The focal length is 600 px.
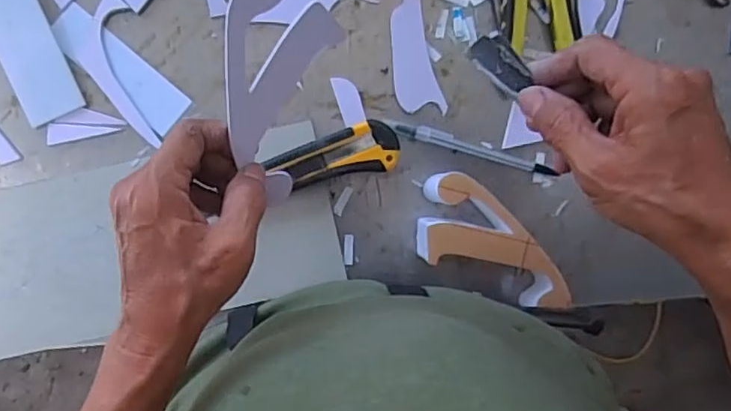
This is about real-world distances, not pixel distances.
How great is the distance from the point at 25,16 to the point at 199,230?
0.294m

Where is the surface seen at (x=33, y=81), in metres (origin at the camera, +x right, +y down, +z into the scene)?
(-0.275, -0.103, 0.460)

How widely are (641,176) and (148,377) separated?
263mm

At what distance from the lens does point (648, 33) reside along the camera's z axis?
20.34 inches

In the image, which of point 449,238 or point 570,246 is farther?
point 570,246

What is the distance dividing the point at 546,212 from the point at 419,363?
255 mm

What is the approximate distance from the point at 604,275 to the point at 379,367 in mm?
286

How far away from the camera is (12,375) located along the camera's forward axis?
3.906ft

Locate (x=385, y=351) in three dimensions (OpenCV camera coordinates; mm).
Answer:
(9, 75, 313)

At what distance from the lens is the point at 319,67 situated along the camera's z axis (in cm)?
48.9

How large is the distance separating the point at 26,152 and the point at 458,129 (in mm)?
363

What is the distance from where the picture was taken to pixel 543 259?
0.476 meters

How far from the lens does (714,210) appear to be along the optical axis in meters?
0.293

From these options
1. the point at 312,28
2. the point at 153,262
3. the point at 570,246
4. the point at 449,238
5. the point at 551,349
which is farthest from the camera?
the point at 570,246

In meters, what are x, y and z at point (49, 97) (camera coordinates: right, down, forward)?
(-0.262, -0.089, 0.463)

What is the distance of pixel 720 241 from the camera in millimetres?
293

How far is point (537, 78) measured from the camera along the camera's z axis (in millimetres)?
359

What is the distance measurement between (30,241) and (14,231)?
15mm

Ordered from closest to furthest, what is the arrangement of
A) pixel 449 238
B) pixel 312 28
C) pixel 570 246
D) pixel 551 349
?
pixel 312 28 < pixel 551 349 < pixel 449 238 < pixel 570 246

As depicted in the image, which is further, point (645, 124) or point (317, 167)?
point (317, 167)

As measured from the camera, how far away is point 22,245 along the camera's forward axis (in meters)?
0.466

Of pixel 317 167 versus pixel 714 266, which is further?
pixel 317 167

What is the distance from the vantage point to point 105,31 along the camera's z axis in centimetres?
47.0
